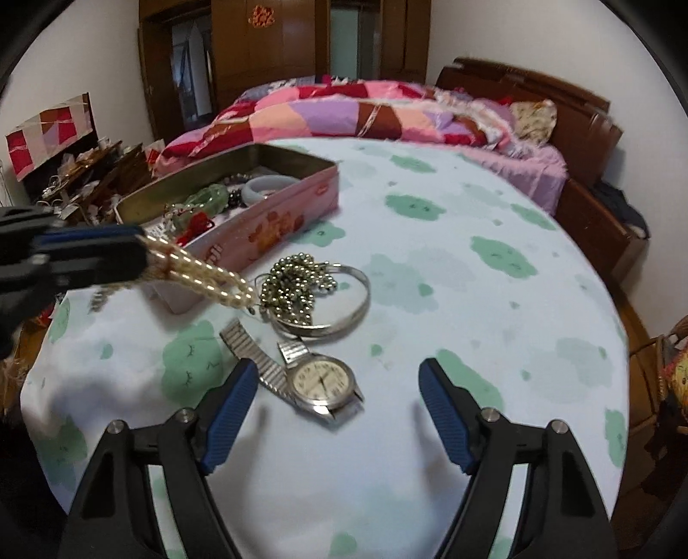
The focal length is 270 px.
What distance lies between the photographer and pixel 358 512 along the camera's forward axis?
8.9 centimetres

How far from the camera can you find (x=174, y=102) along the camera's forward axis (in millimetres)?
2475

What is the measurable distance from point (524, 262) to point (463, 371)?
5.60 inches

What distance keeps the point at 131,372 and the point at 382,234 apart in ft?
0.74

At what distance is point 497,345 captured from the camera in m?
0.15

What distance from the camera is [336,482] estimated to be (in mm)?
100

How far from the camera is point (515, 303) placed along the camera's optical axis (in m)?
0.17

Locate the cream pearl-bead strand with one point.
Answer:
(201, 277)

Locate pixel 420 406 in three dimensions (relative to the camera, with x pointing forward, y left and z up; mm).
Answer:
(127, -45, -61)

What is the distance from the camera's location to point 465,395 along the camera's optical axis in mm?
82

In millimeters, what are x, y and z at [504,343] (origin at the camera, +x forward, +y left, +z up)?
(150, -114, -34)

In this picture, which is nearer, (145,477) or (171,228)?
(145,477)

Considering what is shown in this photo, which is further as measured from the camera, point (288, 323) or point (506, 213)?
point (506, 213)

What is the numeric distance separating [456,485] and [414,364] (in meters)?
0.07

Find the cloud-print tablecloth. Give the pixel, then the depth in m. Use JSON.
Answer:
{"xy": [473, 301], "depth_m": 0.176}

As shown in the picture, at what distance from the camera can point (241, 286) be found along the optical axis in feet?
0.40

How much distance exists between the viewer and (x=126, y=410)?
0.367 feet

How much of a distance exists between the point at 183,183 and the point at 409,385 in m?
0.30

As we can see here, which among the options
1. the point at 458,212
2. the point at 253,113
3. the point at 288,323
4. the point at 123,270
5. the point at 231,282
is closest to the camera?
the point at 123,270
